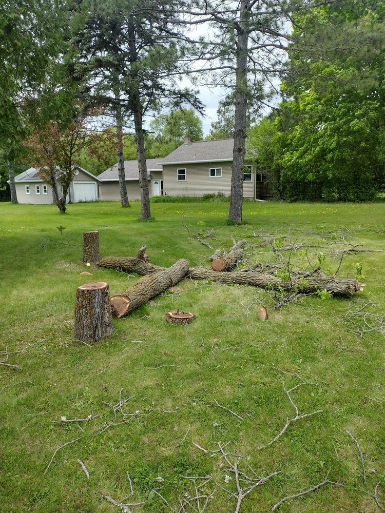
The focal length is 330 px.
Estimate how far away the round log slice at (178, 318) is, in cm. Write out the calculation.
Edges: (166, 316), (195, 319)
True size ≈ 38.9 cm
Size in pixels = √((195 - 166)² + (319 - 316)²) = 29 px
Depth = focal length · true size / size in pixels = 330 · 38.9 / 29 = 442.7 cm
